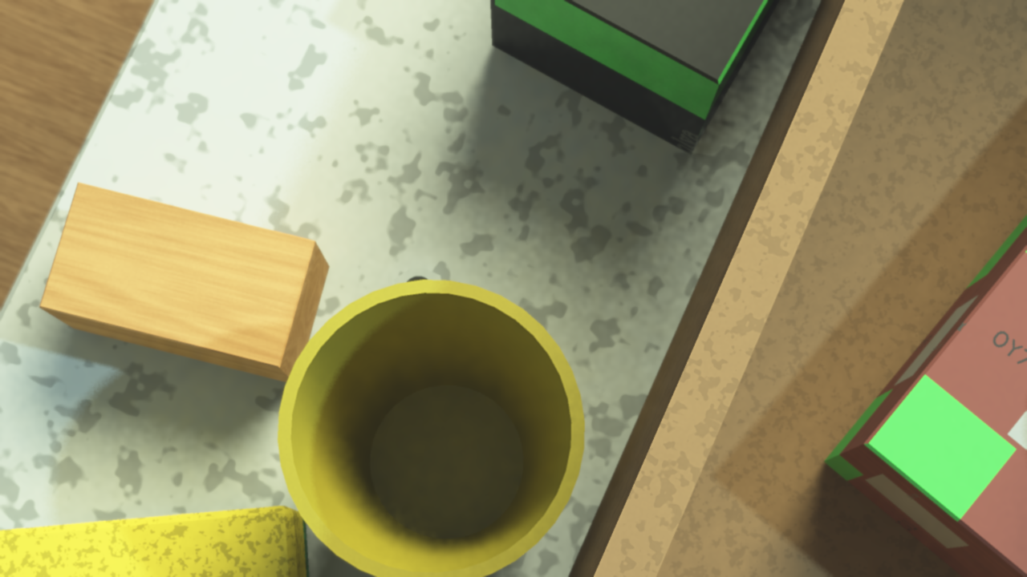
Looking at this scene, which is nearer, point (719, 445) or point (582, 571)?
point (582, 571)

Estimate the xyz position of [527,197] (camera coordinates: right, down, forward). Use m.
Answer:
(0.004, -0.026, 0.476)

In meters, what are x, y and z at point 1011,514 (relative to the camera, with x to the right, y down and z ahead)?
(0.119, 0.054, 0.403)

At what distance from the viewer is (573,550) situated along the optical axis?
45.8cm

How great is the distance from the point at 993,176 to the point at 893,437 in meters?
0.105

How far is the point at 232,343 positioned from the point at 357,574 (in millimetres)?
74

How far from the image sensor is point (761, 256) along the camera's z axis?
0.983 feet

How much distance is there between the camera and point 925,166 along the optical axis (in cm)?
47.5

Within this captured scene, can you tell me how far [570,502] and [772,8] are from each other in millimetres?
148

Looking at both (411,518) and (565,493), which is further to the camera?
(411,518)

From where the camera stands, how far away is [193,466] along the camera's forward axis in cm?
46.2

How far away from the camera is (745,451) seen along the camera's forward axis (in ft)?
1.509

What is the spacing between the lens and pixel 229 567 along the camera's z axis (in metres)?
0.429

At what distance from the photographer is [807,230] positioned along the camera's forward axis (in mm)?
471

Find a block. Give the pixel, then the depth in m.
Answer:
(185, 282), 0.436 m

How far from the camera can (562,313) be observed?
470 mm

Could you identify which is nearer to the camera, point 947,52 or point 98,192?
point 98,192

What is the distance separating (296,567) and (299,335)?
0.062m
